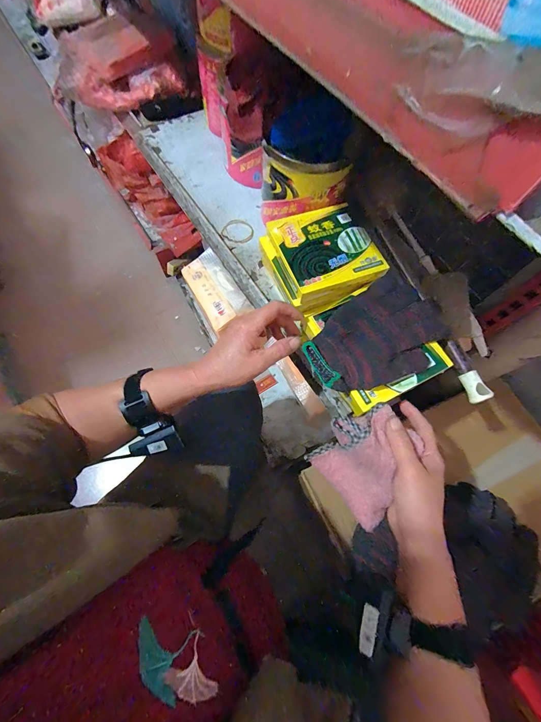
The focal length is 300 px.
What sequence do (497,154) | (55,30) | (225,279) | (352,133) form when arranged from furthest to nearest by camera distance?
(55,30) → (225,279) → (352,133) → (497,154)

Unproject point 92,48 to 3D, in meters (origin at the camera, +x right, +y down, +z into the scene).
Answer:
(-0.395, -0.694, 0.678)

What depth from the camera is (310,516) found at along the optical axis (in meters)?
0.524

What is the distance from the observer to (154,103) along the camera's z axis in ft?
2.319

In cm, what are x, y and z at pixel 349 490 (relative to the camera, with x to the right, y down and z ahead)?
(8.9, 14.8, 34.2)

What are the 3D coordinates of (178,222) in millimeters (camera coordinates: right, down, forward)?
(-282, -422, 929)

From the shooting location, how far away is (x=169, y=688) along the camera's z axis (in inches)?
7.69

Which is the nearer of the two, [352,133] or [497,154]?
[497,154]

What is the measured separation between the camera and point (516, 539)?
0.477m

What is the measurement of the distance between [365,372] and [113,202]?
1.012 m

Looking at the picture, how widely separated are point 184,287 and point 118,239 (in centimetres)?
28.9

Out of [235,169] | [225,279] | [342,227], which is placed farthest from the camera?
[225,279]

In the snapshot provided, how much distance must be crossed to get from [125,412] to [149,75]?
0.791 metres

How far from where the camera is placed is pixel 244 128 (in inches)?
16.62

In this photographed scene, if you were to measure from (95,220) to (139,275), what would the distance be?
0.223 meters

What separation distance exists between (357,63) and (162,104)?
2.624 feet

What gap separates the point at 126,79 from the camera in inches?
27.56

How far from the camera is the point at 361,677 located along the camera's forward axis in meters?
0.289

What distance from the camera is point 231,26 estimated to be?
48.9cm

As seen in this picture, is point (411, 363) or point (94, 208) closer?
point (411, 363)

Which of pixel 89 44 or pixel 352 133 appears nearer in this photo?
pixel 352 133

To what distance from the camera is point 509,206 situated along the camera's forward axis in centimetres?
12.2

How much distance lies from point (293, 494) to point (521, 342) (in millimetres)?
465
